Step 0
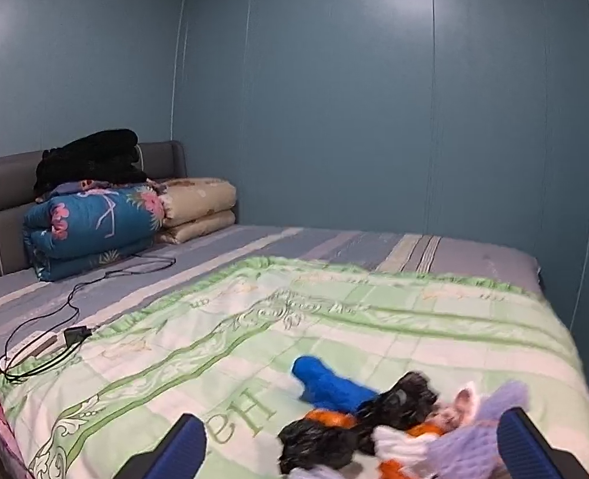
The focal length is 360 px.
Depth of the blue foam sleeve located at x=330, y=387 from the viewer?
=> approx. 0.423 m
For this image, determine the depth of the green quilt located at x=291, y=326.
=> approx. 0.713 m
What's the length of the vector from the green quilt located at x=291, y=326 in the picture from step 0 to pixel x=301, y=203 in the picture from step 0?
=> approx. 1.500 m
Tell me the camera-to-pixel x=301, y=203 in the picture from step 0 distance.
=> approx. 2.162 m
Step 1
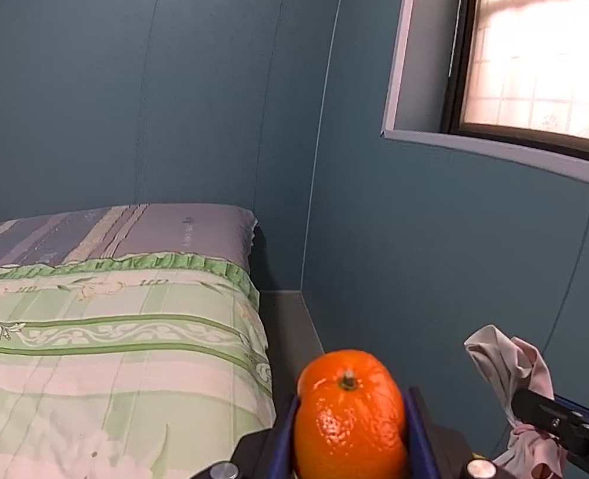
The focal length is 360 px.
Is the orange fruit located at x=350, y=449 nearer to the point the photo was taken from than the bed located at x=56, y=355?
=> yes
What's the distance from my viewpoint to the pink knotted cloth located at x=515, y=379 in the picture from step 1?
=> approx. 0.174 m
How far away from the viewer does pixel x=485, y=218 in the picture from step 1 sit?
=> approx. 0.501 m
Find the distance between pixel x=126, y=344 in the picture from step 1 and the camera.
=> approx. 0.512 m
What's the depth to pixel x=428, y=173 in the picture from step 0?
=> approx. 1.762 m
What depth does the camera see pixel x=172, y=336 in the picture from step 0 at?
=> approx. 0.694 m
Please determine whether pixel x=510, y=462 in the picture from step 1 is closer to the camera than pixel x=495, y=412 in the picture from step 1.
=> yes
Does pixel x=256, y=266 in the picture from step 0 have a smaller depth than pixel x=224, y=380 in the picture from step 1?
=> no
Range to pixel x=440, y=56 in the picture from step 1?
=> approx. 0.865 m
